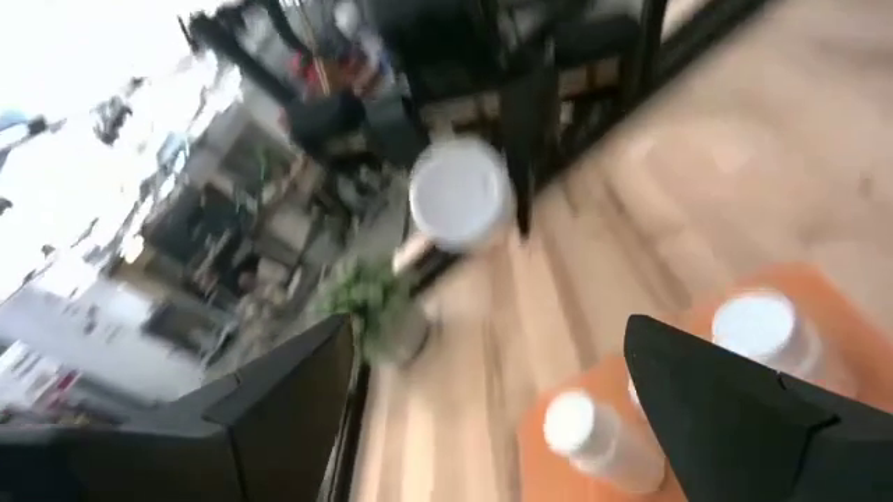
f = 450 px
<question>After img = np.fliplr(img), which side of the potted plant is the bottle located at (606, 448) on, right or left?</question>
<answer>Left.</answer>
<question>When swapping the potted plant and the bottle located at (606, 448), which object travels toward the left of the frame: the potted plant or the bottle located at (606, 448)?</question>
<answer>The bottle.</answer>
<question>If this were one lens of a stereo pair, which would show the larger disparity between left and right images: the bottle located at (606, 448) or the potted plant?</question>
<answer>The bottle.</answer>
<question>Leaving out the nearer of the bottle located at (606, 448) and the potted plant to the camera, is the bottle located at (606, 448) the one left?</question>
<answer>No.</answer>
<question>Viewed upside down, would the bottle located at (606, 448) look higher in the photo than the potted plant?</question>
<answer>Yes.</answer>
